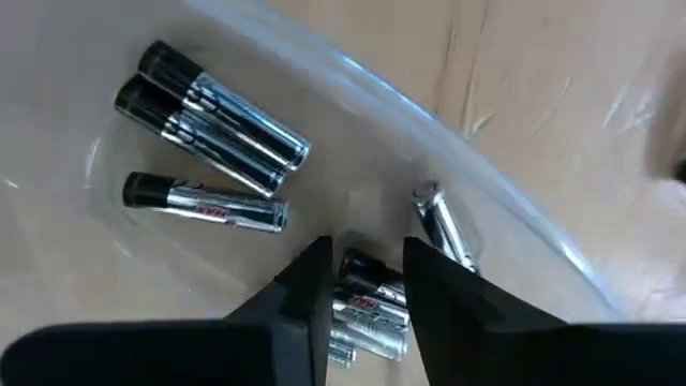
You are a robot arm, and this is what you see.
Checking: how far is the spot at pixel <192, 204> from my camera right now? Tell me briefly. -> It's about 0.096 meters away.
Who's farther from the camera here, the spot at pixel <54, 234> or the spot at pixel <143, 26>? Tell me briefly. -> The spot at pixel <54, 234> is farther.
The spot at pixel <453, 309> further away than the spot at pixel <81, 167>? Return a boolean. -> False
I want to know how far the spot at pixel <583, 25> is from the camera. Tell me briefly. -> Roughly 0.085 meters from the viewpoint.
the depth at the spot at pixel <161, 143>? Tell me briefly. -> 0.094 meters or so.
